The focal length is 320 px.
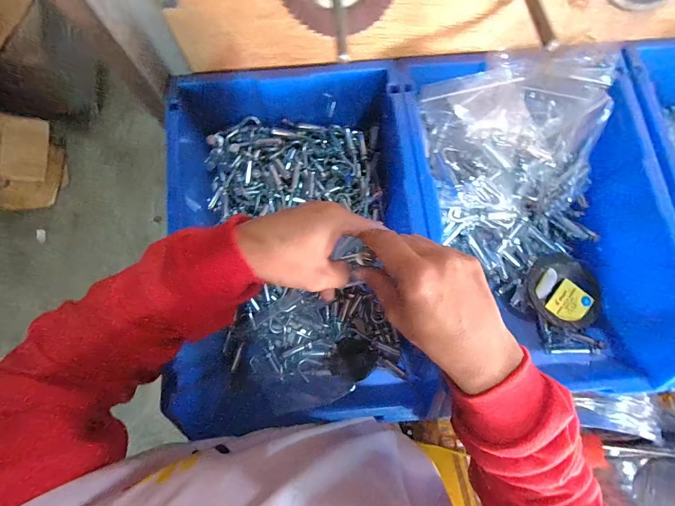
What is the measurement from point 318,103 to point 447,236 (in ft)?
0.899

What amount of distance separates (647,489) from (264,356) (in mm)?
624

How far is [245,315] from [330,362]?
0.142m

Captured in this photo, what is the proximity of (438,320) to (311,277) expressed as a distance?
0.338 ft

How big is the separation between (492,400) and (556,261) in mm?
328

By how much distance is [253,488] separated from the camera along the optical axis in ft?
0.786

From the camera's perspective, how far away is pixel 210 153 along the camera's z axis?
1.464ft

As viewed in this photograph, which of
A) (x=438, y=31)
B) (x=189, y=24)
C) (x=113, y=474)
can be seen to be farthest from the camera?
(x=438, y=31)

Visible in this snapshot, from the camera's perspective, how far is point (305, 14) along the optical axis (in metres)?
0.283

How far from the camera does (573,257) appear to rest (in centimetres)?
47.9

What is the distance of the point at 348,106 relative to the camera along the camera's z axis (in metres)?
0.469

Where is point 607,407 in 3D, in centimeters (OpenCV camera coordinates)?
(44.5, 25.6, 52.3)

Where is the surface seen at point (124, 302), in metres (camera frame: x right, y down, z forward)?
(-0.172, 0.040, 0.257)

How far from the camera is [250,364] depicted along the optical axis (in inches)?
17.96

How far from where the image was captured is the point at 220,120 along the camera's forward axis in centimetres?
44.2

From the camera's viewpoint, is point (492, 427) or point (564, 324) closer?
point (492, 427)

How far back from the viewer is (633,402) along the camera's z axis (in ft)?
1.713

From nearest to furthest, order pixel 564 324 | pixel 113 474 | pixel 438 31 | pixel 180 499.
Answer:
1. pixel 180 499
2. pixel 113 474
3. pixel 438 31
4. pixel 564 324

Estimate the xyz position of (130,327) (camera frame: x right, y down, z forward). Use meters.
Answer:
(-0.174, 0.063, 0.267)

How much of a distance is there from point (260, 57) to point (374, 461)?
1.605ft

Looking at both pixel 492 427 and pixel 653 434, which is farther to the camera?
pixel 653 434

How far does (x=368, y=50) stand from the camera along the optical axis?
398mm

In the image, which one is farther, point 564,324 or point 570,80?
point 564,324
